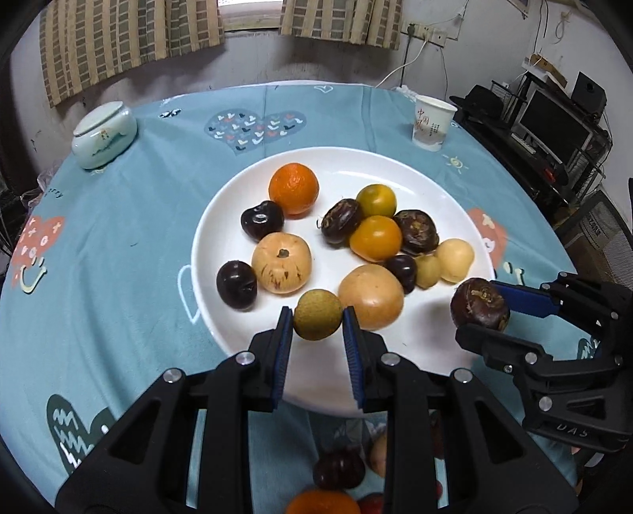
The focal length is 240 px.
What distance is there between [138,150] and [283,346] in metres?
0.391

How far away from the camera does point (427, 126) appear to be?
31.6 cm

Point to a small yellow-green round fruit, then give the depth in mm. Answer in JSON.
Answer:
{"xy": [317, 319], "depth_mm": 113}

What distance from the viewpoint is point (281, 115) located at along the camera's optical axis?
362 mm

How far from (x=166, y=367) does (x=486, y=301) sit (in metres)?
0.216

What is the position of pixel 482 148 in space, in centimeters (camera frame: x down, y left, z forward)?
(-20.4, -33.1, 36.9)

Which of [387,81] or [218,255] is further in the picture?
[387,81]

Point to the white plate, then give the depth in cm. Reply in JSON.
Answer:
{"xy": [237, 190], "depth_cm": 20.6}

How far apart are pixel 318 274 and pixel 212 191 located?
15.1cm

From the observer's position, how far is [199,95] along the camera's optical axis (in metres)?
0.410

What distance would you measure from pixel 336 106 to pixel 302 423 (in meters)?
0.472

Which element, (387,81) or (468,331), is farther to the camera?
(387,81)

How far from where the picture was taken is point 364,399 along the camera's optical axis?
2.55 inches

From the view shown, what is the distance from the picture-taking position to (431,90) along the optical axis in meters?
0.923

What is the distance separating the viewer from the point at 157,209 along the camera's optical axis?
8.72 inches

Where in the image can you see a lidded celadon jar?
[104, 135]

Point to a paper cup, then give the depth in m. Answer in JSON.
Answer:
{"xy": [431, 123], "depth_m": 0.309}

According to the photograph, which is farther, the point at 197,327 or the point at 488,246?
the point at 488,246

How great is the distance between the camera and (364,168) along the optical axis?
25.7 cm

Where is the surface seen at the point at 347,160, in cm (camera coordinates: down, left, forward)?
(-10.1, -3.5, 25.6)

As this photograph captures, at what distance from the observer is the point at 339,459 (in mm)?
114
